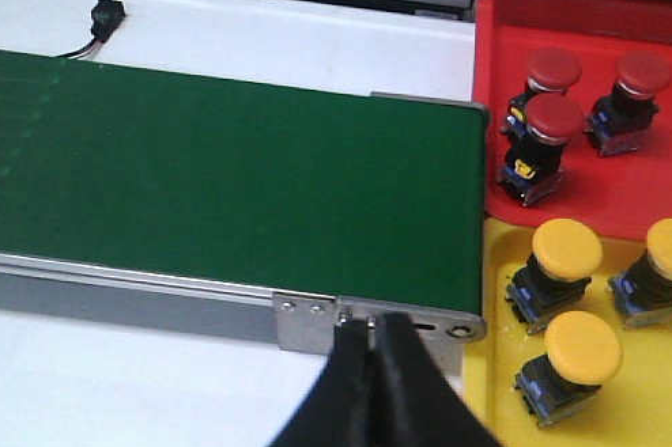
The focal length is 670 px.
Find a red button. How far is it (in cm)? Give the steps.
Location: (555, 69)
Endpoints: (528, 69), (580, 69)
Apparent size = 580 - 528 = 52 px
Physical size ≈ 3.5 cm
Depth = focal length · physical size / apparent size = 670 · 3.5 / 52 = 45.1 cm
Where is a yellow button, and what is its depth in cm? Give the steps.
Location: (582, 345)
Endpoints: (546, 348), (620, 348)
Apparent size = 620 - 546 = 74 px
Physical size ≈ 3.6 cm
Depth = focal length · physical size / apparent size = 670 · 3.6 / 74 = 32.6 cm
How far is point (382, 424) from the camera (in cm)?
9.0
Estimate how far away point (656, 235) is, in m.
0.377
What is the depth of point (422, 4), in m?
0.606
